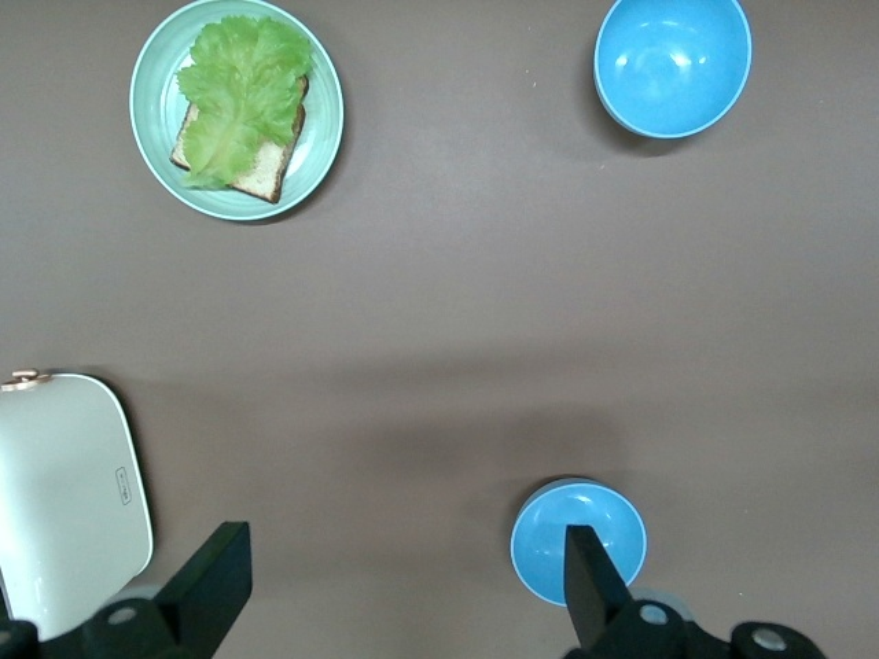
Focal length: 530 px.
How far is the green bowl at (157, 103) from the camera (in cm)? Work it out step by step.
Physical size ~ 19.8 cm
Edge pixels: (129, 110), (342, 110)
Size in pixels = 342 - 129 = 213 px
Depth = focal length * physical size / size in pixels = 530 * 19.8 / 213 = 49.3 cm
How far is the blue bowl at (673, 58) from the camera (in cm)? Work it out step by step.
Physical size ~ 12.9 cm
Edge pixels: (595, 69), (749, 69)
Size in pixels = 749 - 595 = 154 px
Depth = focal length * physical size / size in pixels = 530 * 12.9 / 154 = 44.4 cm
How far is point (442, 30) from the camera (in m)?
0.494
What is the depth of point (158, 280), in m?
0.536
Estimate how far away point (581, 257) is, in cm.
52.6
